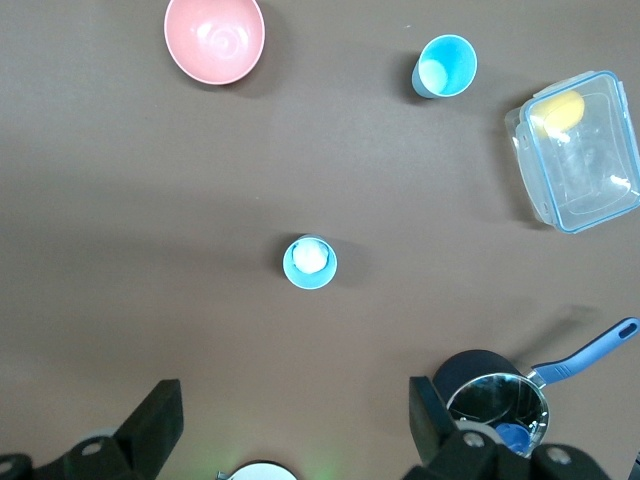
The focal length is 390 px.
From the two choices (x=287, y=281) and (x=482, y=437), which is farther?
(x=287, y=281)

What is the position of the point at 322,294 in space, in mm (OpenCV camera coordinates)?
(0, 89, 650)

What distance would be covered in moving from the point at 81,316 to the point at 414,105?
2.128 ft

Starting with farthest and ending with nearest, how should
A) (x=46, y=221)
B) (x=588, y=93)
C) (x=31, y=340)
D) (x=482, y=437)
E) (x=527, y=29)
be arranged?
(x=31, y=340) → (x=46, y=221) → (x=527, y=29) → (x=588, y=93) → (x=482, y=437)

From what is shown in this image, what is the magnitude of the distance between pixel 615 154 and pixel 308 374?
0.59m

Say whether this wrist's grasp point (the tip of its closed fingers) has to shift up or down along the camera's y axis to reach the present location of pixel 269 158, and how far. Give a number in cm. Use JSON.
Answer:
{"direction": "up", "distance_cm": 18.9}

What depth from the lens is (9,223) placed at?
618mm

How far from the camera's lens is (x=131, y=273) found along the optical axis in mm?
639

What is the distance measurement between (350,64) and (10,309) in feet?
2.26

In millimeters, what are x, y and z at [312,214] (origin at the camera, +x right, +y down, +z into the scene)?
(-16, -43, 622)

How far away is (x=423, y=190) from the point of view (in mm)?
616

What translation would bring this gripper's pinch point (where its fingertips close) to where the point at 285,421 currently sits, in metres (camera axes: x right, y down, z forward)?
(-0.056, 0.268, 0.537)

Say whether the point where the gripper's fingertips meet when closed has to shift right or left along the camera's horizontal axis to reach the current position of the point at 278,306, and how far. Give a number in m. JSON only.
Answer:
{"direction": "left", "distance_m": 0.063}

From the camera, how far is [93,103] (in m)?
0.58

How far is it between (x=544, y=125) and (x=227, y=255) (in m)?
0.51

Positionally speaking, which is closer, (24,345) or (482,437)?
(482,437)

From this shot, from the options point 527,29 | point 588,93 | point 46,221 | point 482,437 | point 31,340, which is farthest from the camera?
point 31,340

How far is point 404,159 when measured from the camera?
0.61 meters

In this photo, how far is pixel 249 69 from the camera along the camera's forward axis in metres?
0.54

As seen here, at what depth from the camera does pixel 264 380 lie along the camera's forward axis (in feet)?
2.24

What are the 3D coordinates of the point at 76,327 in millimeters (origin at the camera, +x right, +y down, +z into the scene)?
(-422, 148, 658)

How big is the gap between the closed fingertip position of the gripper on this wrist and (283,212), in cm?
47.2

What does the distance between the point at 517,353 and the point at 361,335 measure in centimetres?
27.9

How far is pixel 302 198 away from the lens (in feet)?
2.02

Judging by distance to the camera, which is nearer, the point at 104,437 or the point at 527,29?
the point at 104,437

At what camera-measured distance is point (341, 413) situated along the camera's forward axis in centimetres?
69.8

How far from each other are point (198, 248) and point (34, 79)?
1.138 ft
